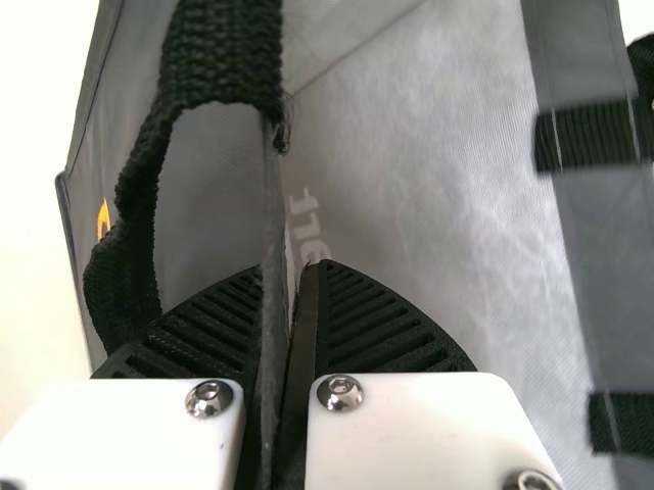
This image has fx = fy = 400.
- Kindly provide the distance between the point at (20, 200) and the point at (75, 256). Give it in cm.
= 8.0
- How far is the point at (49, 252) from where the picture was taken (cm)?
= 41.2
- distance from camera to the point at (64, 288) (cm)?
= 40.8
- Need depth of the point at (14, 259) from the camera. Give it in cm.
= 39.4
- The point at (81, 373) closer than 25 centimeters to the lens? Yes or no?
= No
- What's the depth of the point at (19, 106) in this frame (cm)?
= 44.6
